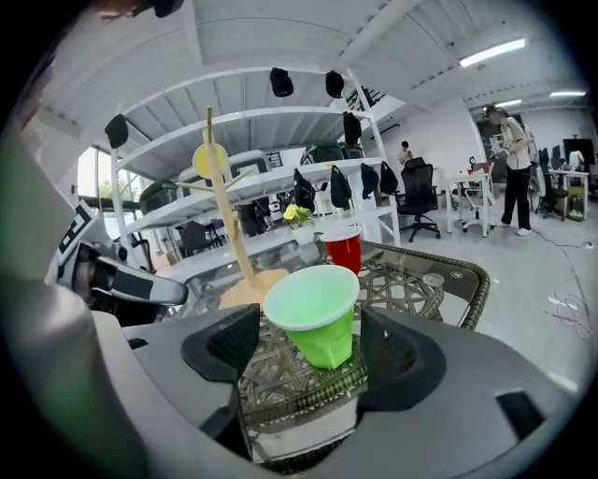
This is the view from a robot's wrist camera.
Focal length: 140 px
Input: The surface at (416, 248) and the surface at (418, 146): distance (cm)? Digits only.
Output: 352.3
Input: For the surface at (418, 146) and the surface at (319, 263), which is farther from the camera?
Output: surface at (418, 146)
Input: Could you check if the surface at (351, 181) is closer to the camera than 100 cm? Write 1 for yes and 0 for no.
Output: 0
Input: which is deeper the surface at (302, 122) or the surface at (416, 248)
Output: surface at (416, 248)
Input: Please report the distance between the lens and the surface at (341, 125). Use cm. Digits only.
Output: 108.4
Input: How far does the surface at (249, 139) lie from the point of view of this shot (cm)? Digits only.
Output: 96.6
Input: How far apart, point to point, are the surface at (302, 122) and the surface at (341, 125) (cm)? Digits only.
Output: 42.3
